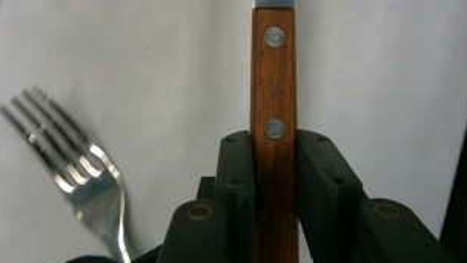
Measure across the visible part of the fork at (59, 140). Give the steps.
Real size ≈ 7.7 cm
Edges: (24, 91), (125, 233)
Size in pixels = sqrt((125 - 24)^2 + (233 - 91)^2) = 174 px
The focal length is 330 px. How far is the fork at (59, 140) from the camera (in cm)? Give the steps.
Depth = focal length * real size / size in pixels = 330 * 7.7 / 174 = 14.6 cm
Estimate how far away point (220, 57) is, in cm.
14.8
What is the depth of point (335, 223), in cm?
7.1
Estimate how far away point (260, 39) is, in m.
0.087
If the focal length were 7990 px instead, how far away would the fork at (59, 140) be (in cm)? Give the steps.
Depth = focal length * real size / size in pixels = 7990 * 7.7 / 174 = 353.6 cm
